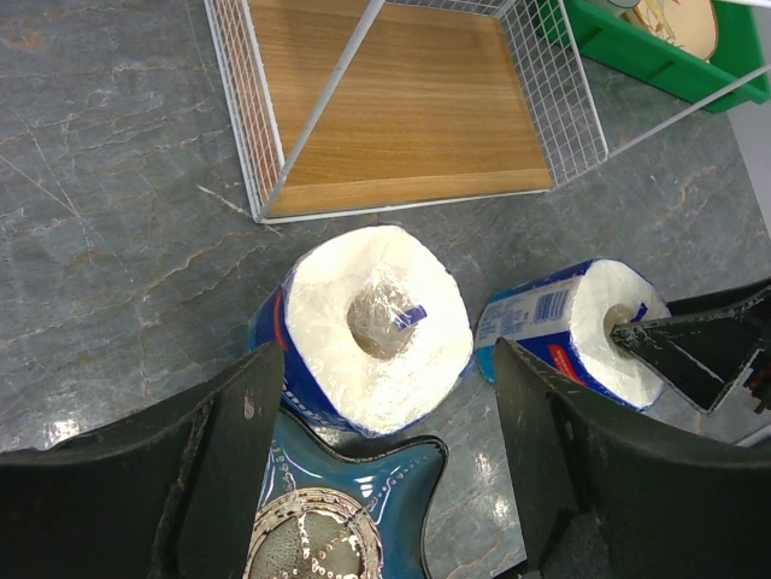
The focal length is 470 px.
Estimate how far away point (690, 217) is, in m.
0.594
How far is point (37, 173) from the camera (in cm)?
29.0
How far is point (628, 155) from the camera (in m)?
0.564
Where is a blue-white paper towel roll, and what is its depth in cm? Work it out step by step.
Pixel: (368, 319)
Endpoints: (302, 259), (429, 410)
Apparent size = sqrt((429 - 302)^2 + (410 - 259)^2) = 197 px
Physical size ≈ 10.1 cm
Depth = focal length * physical size / apparent size = 470 * 10.1 / 197 = 24.1 cm
